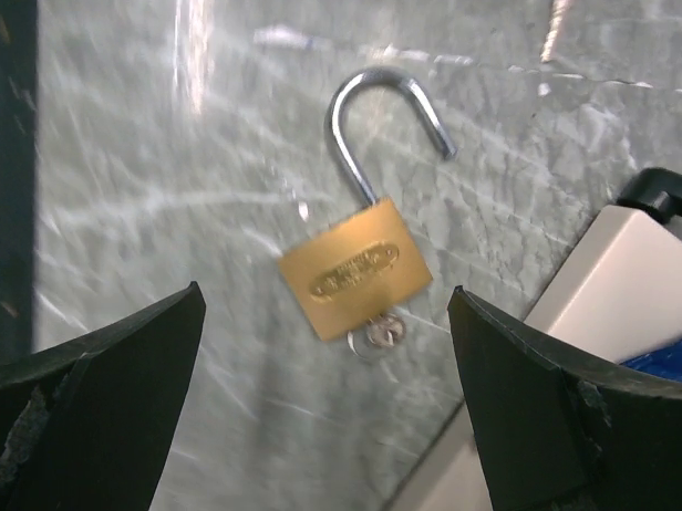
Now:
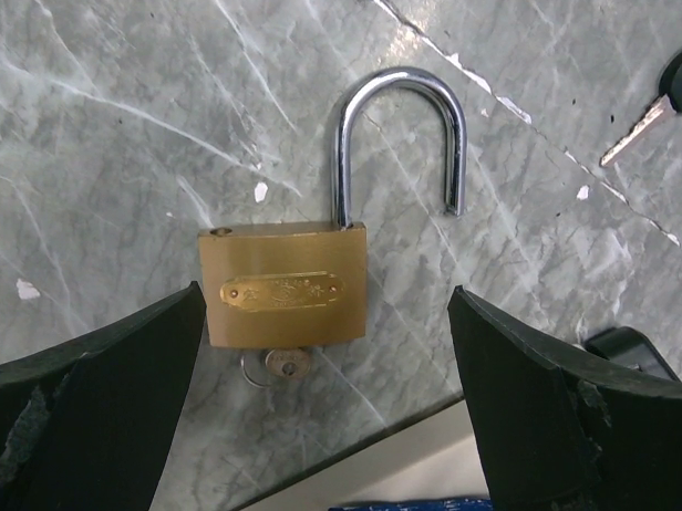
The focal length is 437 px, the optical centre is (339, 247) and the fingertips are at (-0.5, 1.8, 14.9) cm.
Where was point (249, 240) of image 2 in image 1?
[311, 245]
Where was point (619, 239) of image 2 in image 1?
[597, 108]
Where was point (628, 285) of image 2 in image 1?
[630, 140]
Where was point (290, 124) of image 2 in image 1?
[301, 153]
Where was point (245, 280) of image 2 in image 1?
[321, 275]
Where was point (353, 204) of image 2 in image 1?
[373, 185]
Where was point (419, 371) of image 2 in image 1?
[496, 294]
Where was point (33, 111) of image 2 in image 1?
[135, 232]
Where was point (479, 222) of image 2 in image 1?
[475, 152]
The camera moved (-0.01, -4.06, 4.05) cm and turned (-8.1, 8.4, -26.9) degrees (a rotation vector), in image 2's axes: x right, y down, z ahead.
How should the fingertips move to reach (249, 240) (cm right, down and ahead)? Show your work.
In image 1: (311, 245)
Lens distortion: small
Corrected for the turn = (311, 245) rotated by (8.1, -8.4, 26.9) degrees = (266, 156)
Shift in y = 156 - 240 = -84 px
Pixels from centre = 156 - 247 = -91 px
Depth = (focal length * move down - pixels from centre * move ahead) / shift = (437 * (-4.06) - (-91) * 4.05) / (-84) = (-1774.22 - (-368.55)) / (-84) = -1405.67 / (-84) = 16.7 cm
Right of the camera = (x - centre x) * depth / focal length = (249 - 339) * 16.7 / 437 = -3.4 cm
Down from the camera = (y - centre y) * depth / focal length = (240 - 247) * 16.7 / 437 = -0.3 cm
Offset = (right, down, depth) - fingertips = (-3.4, -0.3, 16.7) - (-0.5, 1.8, 14.9) = (-2.9, -2.1, 1.8) cm
If I closed now, would that point be between the fingertips? no
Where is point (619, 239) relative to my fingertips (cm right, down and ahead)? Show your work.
In image 1: (597, 108)
Lens distortion: small
Corrected for the turn = (597, 108) rotated by (8.1, -8.4, 26.9) degrees = (572, 168)
Shift in y = 168 - 239 = -71 px
Pixels from centre = 168 - 247 = -79 px
Depth = (focal length * move down - pixels from centre * move ahead) / shift = (437 * (-4.06) - (-79) * 4.05) / (-71) = (-1774.22 - (-319.95)) / (-71) = -1454.27 / (-71) = 20.5 cm
Right of the camera ~ 13.4 cm
Down from the camera ~ -0.4 cm
Offset = (right, down, depth) - fingertips = (13.4, -0.4, 20.5) - (-0.5, 1.8, 14.9) = (13.9, -2.2, 5.6) cm
If I closed now, would that point be between the fingertips? no
